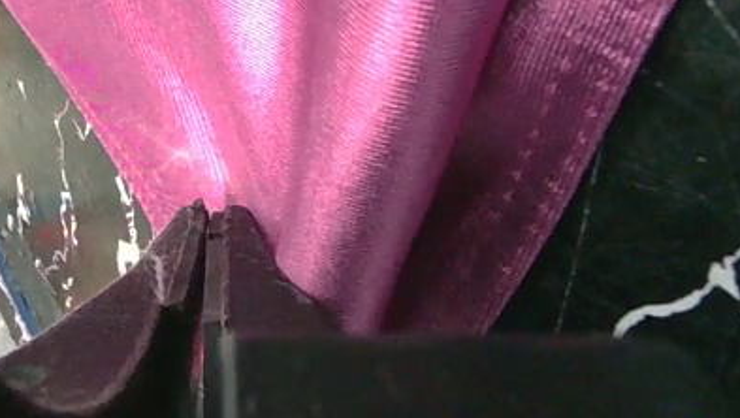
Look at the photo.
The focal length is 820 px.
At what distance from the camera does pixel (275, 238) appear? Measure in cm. approx. 13 cm
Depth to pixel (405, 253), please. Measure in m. approx. 0.11 m
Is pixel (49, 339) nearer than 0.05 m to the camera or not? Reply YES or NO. NO
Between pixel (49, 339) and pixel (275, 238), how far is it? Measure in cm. approx. 5 cm
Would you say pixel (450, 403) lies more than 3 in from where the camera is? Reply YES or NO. NO
